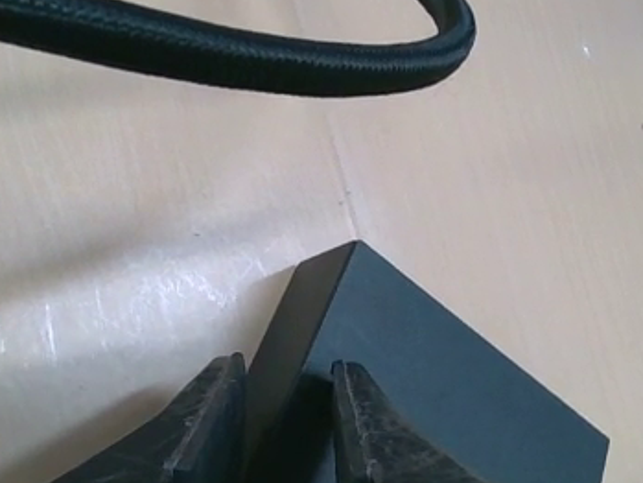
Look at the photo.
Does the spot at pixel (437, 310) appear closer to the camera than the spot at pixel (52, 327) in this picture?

No.

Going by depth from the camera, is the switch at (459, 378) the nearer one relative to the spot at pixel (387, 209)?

Yes.

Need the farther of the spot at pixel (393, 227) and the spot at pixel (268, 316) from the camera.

The spot at pixel (393, 227).

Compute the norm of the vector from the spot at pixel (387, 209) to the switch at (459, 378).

Approximately 56 mm.

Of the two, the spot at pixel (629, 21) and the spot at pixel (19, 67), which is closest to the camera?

The spot at pixel (19, 67).

